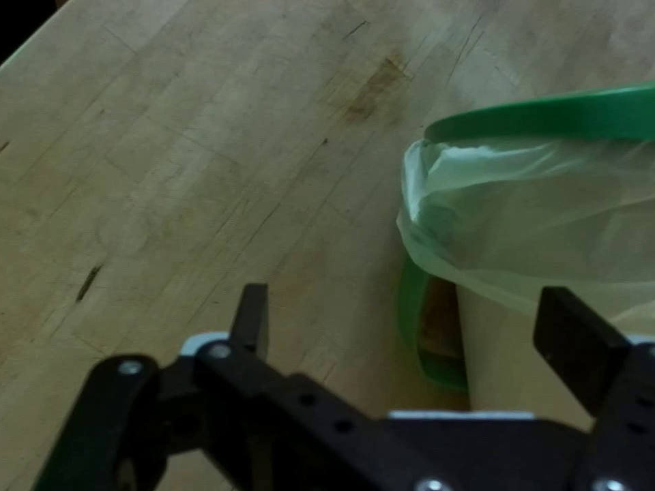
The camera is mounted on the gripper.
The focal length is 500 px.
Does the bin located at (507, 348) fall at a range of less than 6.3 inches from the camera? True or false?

false

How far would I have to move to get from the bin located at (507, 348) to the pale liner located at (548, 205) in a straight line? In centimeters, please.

8.4 centimeters

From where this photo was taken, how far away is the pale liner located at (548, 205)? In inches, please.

7.1 inches

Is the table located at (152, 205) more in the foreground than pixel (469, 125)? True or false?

false

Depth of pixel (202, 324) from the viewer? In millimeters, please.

286 millimeters

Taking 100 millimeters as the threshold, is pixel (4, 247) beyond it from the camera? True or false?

true

